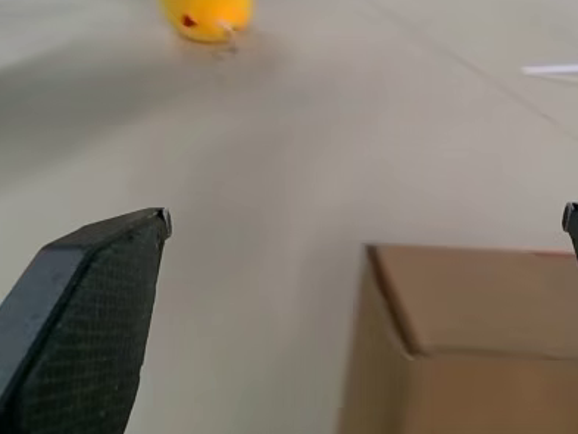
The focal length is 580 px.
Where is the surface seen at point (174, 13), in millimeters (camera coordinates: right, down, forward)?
(-86, -153, 439)

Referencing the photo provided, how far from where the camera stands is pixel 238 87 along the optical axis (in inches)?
16.59

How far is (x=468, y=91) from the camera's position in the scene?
0.452 metres

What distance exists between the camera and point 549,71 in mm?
496

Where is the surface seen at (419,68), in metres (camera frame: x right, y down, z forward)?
(0.110, -0.126, 0.479)

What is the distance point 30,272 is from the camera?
73 mm

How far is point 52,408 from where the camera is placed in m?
0.064

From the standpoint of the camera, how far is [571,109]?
0.445 m

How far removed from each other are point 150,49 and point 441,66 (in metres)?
0.240

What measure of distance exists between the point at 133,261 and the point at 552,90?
0.465 m

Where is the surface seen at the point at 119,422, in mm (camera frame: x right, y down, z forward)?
(-23, 28, 83)

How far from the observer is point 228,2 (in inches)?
17.16

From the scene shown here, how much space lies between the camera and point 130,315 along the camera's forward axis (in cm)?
8.8

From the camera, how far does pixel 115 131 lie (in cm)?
36.1
